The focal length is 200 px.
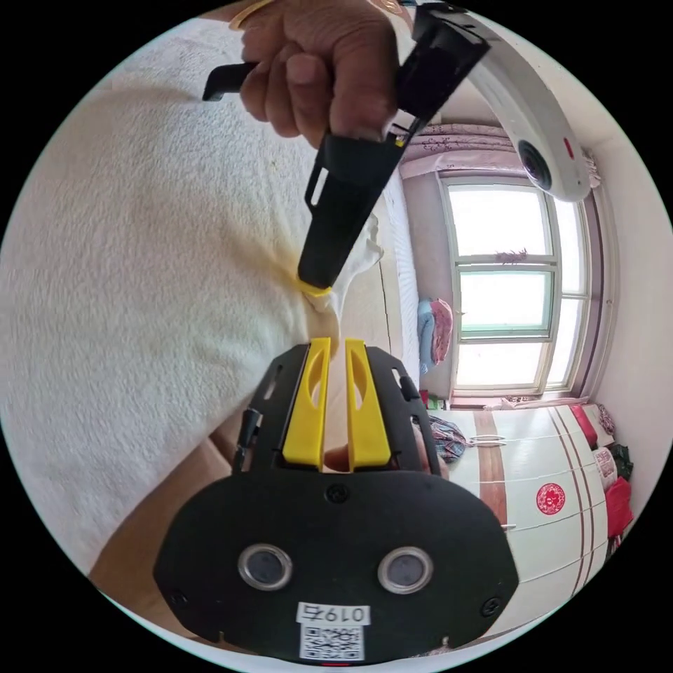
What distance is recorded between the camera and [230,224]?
11.9 cm

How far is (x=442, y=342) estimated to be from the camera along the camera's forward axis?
198.5 centimetres

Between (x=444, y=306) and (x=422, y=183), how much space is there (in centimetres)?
149.7

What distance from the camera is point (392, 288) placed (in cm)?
70.7

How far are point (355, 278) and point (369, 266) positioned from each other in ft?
0.26

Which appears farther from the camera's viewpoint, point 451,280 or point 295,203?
point 451,280

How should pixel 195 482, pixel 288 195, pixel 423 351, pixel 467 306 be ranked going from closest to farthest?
pixel 195 482, pixel 288 195, pixel 423 351, pixel 467 306

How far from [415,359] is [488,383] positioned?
208.4cm

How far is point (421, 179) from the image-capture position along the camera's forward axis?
1726mm

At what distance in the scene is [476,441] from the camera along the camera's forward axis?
1.79 meters

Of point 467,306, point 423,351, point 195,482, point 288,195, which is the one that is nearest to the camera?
point 195,482

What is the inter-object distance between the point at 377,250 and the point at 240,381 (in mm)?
433

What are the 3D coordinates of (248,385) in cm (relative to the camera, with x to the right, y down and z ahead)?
(-6.6, 3.3, 13.6)

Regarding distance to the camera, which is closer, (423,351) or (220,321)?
(220,321)

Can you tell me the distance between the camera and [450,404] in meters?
2.69

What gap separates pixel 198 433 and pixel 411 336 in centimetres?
154.7

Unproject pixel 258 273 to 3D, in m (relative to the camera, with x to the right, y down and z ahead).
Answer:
(-0.064, -0.055, 0.148)

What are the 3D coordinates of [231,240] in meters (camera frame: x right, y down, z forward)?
(-0.078, -0.074, 0.122)

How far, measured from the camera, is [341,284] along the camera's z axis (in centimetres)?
27.5

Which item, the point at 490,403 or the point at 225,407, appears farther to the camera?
the point at 490,403

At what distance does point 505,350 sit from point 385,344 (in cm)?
300.0

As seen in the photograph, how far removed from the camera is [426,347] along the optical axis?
199.5 cm

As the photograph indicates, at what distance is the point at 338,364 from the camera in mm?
278
